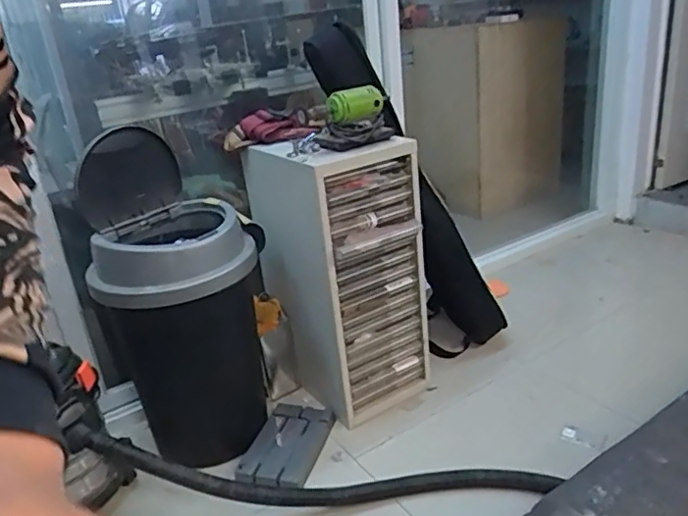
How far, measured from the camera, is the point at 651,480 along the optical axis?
0.297 m

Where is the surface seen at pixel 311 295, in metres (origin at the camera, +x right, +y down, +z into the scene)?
(-0.081, 0.094, 1.436)

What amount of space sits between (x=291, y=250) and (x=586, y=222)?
5.809ft

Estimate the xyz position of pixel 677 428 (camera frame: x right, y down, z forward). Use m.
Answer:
(0.194, 0.099, 0.335)

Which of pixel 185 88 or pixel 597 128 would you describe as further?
pixel 597 128

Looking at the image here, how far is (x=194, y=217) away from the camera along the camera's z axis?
1.463m

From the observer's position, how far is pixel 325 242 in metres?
1.314

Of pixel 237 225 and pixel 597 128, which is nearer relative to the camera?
pixel 237 225

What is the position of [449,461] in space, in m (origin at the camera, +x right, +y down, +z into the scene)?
(0.266, 0.516, 1.463)

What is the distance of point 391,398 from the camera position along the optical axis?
61.17 inches

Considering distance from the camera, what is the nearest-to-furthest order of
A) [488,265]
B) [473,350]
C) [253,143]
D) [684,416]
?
[684,416], [253,143], [473,350], [488,265]

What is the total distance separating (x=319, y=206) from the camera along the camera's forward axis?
4.238ft

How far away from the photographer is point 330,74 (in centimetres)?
145.1

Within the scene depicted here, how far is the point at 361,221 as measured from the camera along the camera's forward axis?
1.349m

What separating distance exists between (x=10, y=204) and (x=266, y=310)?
1.310 m

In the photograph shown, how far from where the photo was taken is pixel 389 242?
1.402 m

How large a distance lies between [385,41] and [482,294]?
2.558 ft

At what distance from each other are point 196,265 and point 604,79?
1.686 metres

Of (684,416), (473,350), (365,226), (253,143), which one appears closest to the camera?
(684,416)

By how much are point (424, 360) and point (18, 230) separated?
54.15 inches

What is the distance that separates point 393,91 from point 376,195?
0.418 m

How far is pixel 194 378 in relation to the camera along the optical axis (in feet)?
4.922
